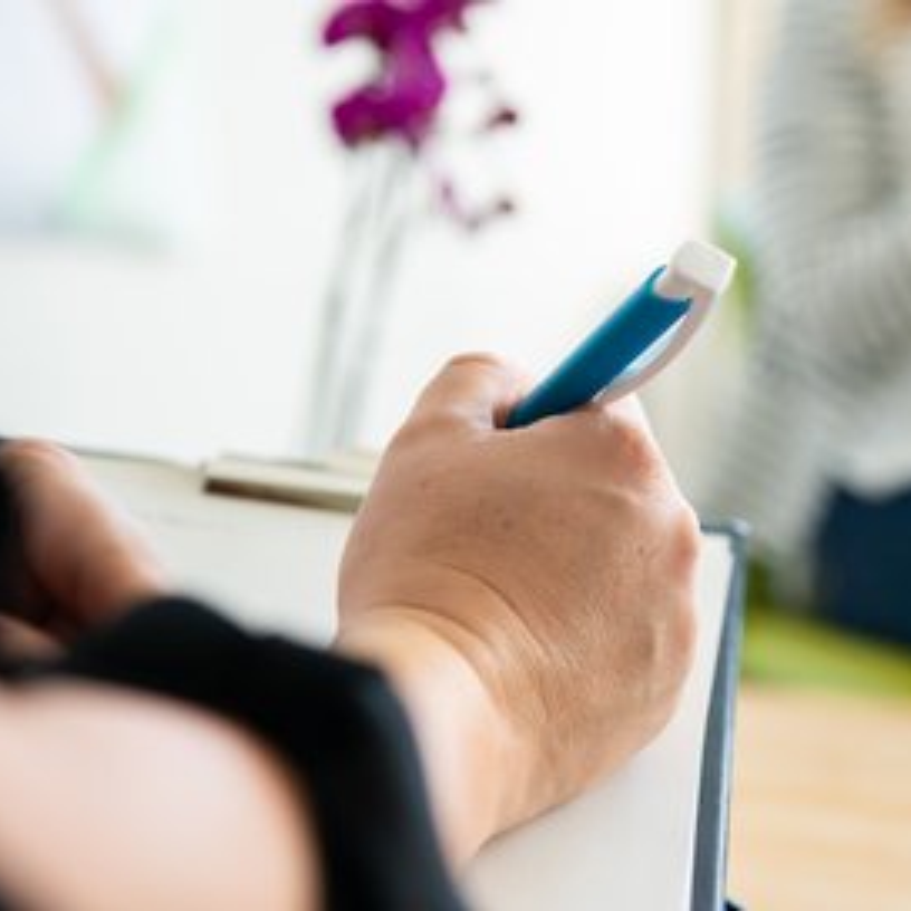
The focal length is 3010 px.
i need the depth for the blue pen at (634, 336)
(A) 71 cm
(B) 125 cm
(A) 71 cm

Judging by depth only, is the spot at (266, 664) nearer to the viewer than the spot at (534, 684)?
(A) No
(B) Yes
(B) Yes

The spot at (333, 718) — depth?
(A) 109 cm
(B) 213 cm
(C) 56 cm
(C) 56 cm

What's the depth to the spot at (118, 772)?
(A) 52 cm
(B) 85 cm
(A) 52 cm

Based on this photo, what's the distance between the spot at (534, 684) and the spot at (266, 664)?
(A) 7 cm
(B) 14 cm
(B) 14 cm

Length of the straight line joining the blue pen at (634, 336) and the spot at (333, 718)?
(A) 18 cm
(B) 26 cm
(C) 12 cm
(A) 18 cm

